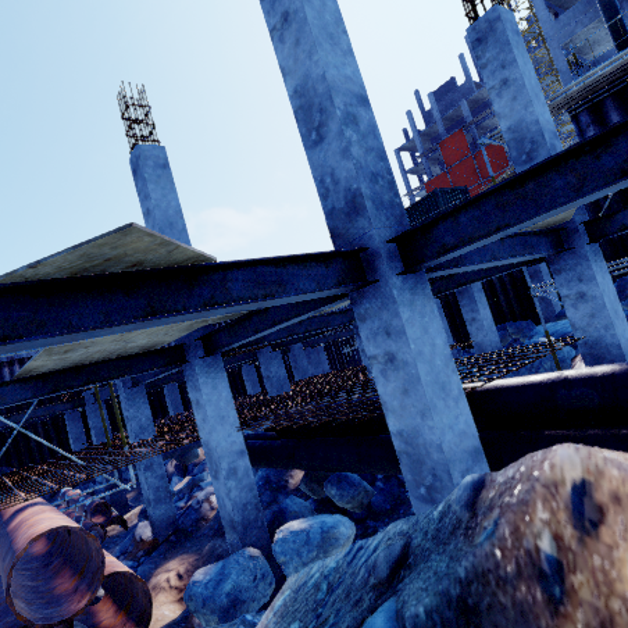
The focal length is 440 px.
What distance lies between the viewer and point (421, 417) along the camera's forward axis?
4.55 meters

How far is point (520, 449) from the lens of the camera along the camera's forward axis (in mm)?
6058

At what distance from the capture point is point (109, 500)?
15601mm

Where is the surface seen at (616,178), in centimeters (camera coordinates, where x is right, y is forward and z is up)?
(209, 334, 94)

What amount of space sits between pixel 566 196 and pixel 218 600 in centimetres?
745

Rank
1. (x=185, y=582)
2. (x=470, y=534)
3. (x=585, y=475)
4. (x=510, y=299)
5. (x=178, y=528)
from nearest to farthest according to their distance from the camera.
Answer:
(x=585, y=475) < (x=470, y=534) < (x=185, y=582) < (x=178, y=528) < (x=510, y=299)

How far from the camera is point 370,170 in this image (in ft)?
15.9

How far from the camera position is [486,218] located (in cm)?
405

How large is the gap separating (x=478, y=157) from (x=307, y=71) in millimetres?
62616

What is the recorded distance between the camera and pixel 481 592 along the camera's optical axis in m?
0.73

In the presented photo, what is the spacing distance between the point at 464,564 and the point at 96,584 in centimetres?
740

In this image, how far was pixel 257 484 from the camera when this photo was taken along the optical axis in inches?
494

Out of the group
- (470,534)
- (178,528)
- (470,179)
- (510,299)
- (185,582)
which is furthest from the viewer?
(470,179)

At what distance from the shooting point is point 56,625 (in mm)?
5763

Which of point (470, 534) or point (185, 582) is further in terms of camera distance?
point (185, 582)

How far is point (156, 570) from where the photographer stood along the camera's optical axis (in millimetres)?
10515

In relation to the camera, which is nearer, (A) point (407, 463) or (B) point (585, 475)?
(B) point (585, 475)

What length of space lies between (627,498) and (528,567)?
176 millimetres

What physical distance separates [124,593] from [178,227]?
23.7ft

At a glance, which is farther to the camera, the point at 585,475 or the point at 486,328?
the point at 486,328

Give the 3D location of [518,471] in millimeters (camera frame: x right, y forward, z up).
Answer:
(351, 807, -275)

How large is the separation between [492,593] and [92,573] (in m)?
7.82

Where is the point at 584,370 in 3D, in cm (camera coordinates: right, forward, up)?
(333, 588, -71)
